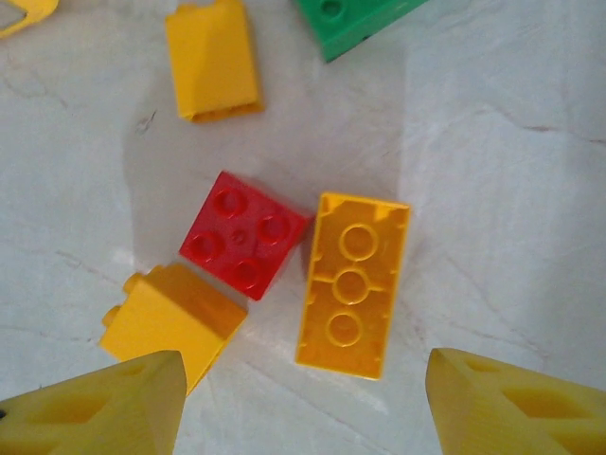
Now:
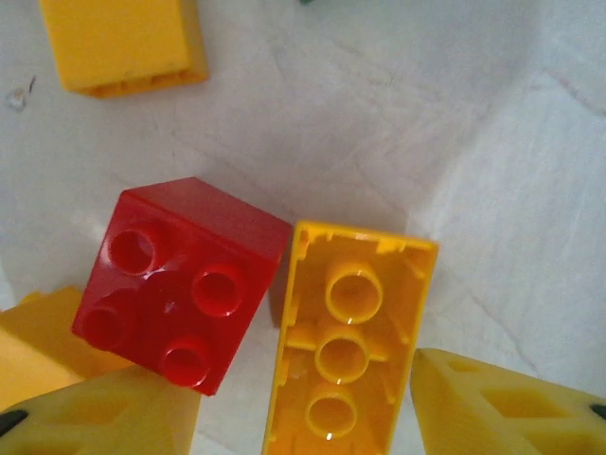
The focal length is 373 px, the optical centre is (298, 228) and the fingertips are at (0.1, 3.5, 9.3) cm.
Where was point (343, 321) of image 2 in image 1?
[351, 260]
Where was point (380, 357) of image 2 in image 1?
[376, 289]
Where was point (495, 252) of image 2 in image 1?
[461, 224]
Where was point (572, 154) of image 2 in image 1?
[509, 155]
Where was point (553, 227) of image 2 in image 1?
[501, 206]
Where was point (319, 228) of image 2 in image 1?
[333, 198]
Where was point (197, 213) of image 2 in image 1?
[260, 185]
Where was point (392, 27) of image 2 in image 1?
[384, 75]
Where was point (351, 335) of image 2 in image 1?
[356, 269]
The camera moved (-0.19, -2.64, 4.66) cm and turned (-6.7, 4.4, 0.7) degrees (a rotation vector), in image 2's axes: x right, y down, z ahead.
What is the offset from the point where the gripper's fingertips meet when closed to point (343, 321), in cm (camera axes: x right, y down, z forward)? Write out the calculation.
Match in image 1: (351, 260)
Lens distortion: small
With the camera's turn undone = (351, 260) rotated by (6.7, -4.4, -0.7) degrees = (322, 216)
Disparity in y = 216 − 321 = -105 px
Pixels from centre = 216 − 228 = -12 px
Depth = (focal length × move down − pixels from centre × move ahead) ÷ disparity = (373 × (-2.64) − (-12) × 4.66) ÷ (-105) = (-984.72 − (-55.92)) ÷ (-105) = -928.8 ÷ (-105) = 8.8 cm
Right of the camera = (x − centre x) × depth ÷ focal length = (343 − 298) × 8.8 ÷ 373 = 1.1 cm
Down from the camera = (y − centre y) × depth ÷ focal length = (321 − 228) × 8.8 ÷ 373 = 2.2 cm
Offset = (right, down, depth) − fingertips = (1.1, 2.2, 8.8) − (0.1, 3.5, 9.3) = (1.0, -1.3, -0.5) cm
Between the fingers? maybe
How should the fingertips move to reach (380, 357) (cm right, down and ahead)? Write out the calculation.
Match in image 1: (376, 289)
Lens distortion: small
With the camera's turn undone = (376, 289) rotated by (6.7, -4.4, -0.7) degrees = (346, 244)
Disparity in y = 244 − 357 = -113 px
Pixels from centre = 244 − 228 = 16 px
Depth = (focal length × move down − pixels from centre × move ahead) ÷ disparity = (373 × (-2.64) − 16 × 4.66) ÷ (-113) = (-984.72 − 74.56) ÷ (-113) = -1059.28 ÷ (-113) = 9.4 cm
Right of the camera = (x − centre x) × depth ÷ focal length = (380 − 298) × 9.4 ÷ 373 = 2.1 cm
Down from the camera = (y − centre y) × depth ÷ focal length = (357 − 228) × 9.4 ÷ 373 = 3.3 cm
Offset = (right, down, depth) − fingertips = (2.1, 3.3, 9.4) − (0.1, 3.5, 9.3) = (2.0, -0.2, 0.1) cm
Between the fingers? yes
